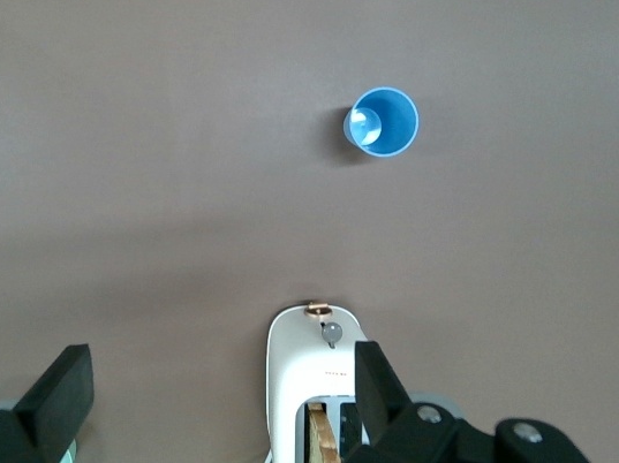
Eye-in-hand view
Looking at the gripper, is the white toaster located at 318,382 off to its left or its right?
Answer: right
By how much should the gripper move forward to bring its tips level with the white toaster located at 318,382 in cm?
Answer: 28.9
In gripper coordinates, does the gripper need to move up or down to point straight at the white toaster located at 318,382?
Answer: down
